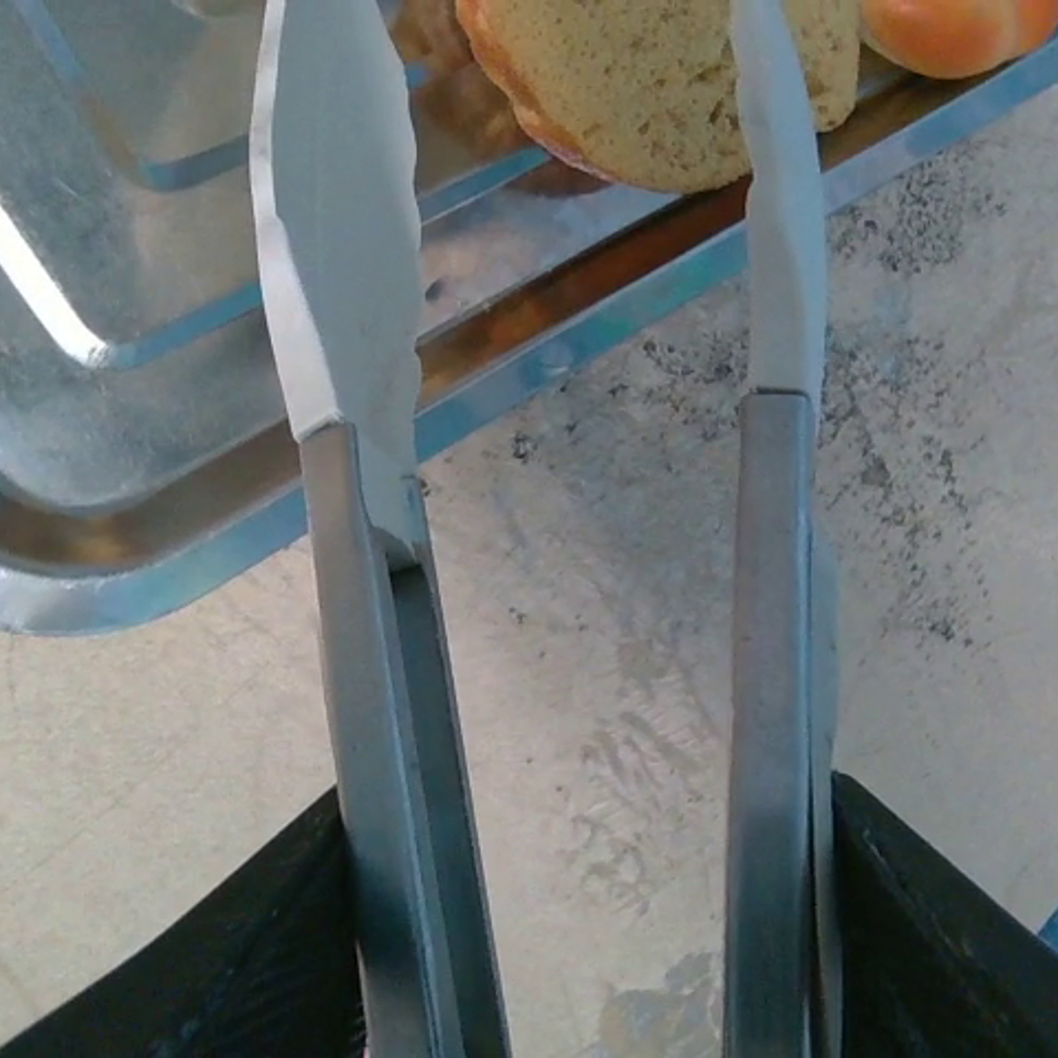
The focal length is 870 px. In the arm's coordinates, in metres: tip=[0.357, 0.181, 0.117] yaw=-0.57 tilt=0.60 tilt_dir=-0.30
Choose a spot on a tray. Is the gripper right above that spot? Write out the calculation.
Tray: pixel (117, 474)
Spot straight below the gripper: (593, 818)
Offset right in the picture: about -0.035 m
Offset up in the picture: about 0.021 m
Picture right, in the arm's axes = (cos(yaw), sin(yaw)) = (cos(-0.57), sin(-0.57)) = (0.842, -0.540)
Picture up, in the arm's axes = (-sin(yaw), cos(yaw)) = (0.540, 0.842)
Move = offset right * picture right + offset up * picture up = -0.035 * (0.842, -0.540) + 0.021 * (0.540, 0.842) = (-0.018, 0.037) m
Goal = tip + move = (0.357, 0.181) + (-0.018, 0.037) = (0.339, 0.218) m
Length of the move = sqrt((-0.018)^2 + 0.037^2) = 0.041 m
Lined up (within 0.02 m)? 0.041 >= 0.02, so no
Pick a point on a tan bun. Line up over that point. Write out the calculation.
Tan bun: pixel (646, 78)
Spot straight below the gripper: (593, 818)
Offset right in the picture: about 0.067 m
Offset up in the picture: about 0.089 m
Picture right, in the arm's axes = (cos(yaw), sin(yaw)) = (cos(-0.57), sin(-0.57)) = (0.842, -0.540)
Picture up, in the arm's axes = (-sin(yaw), cos(yaw)) = (0.540, 0.842)
Move = offset right * picture right + offset up * picture up = 0.067 * (0.842, -0.540) + 0.089 * (0.540, 0.842) = (0.104, 0.039) m
Goal = tip + move = (0.357, 0.181) + (0.104, 0.039) = (0.461, 0.220) m
Length of the move = sqrt(0.104^2 + 0.039^2) = 0.111 m
Lined up already (within 0.02 m)? 0.111 >= 0.02, so no
